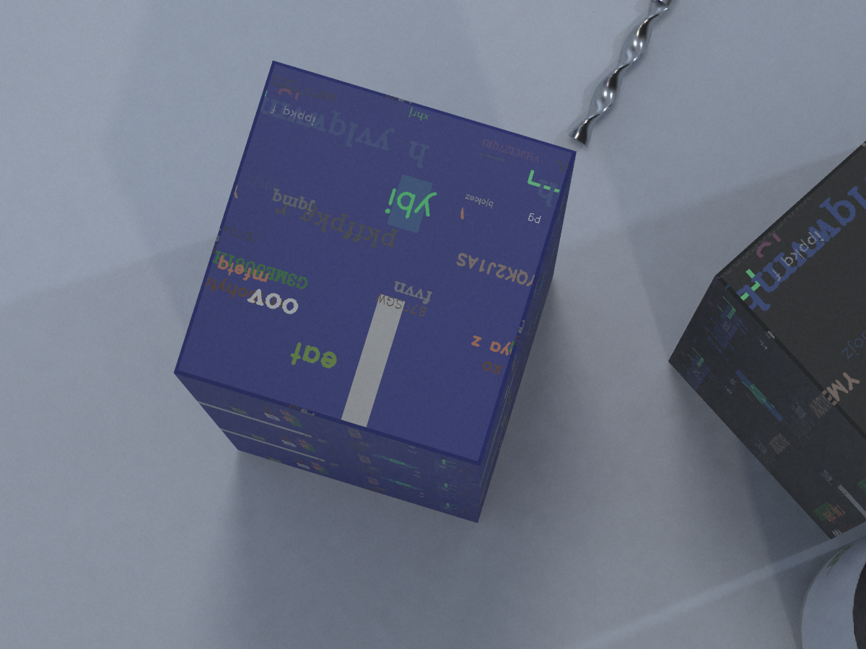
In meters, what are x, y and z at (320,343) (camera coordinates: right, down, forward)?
(-0.023, 0.004, 0.695)

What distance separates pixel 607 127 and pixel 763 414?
0.383 ft

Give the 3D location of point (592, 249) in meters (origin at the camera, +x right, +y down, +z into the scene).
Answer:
(0.042, -0.020, 0.895)

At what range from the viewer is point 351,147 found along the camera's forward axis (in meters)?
0.699

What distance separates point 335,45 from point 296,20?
13 mm

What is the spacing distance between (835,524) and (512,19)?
163mm

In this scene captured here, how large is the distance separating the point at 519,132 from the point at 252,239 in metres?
0.213

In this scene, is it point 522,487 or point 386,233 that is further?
point 522,487

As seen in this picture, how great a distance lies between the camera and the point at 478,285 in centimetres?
69.6

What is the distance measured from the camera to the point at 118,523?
88.8cm

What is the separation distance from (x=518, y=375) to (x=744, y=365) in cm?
6.5

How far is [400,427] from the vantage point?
2.272 feet

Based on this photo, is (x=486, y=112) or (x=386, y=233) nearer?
(x=386, y=233)

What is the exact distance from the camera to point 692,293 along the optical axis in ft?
2.931

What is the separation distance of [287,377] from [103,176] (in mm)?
219

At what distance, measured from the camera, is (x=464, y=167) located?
27.51 inches

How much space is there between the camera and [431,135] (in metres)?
0.700

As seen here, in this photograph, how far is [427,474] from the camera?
764 millimetres

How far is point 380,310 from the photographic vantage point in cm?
69.5

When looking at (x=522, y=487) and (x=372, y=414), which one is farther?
(x=522, y=487)

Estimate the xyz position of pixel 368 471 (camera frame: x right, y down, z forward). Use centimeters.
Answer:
(-1.6, 3.6, 81.6)
